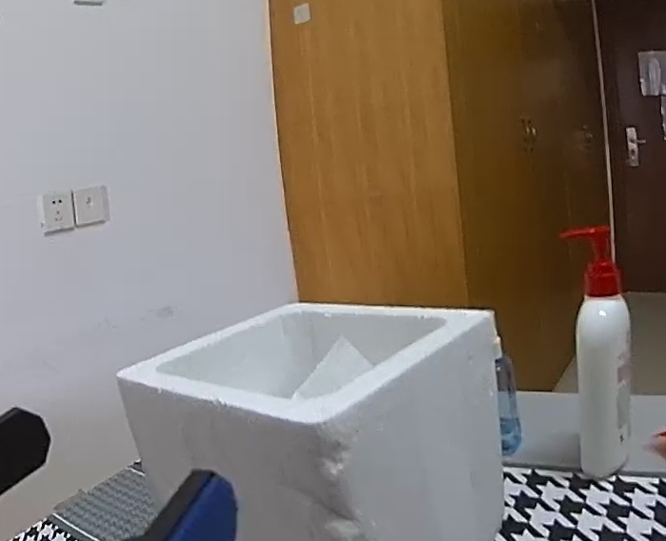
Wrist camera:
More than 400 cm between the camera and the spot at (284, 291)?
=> no
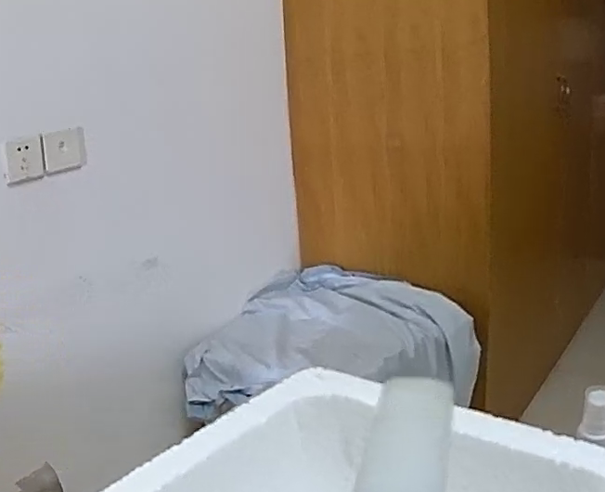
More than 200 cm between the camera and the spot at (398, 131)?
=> no
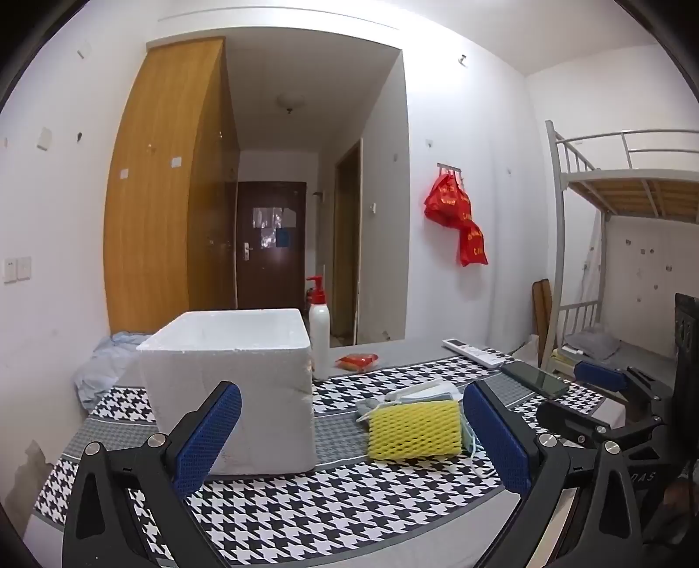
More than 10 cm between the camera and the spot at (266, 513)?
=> yes
